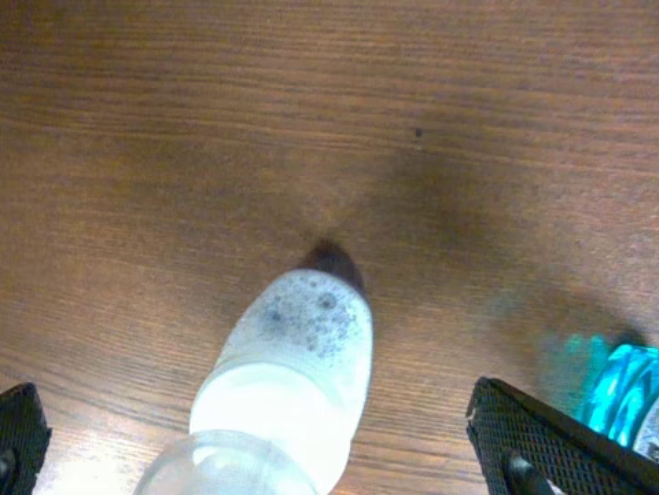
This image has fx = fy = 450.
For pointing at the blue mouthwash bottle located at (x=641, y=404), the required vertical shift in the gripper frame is down.
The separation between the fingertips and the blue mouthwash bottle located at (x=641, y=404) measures 17.3 centimeters.
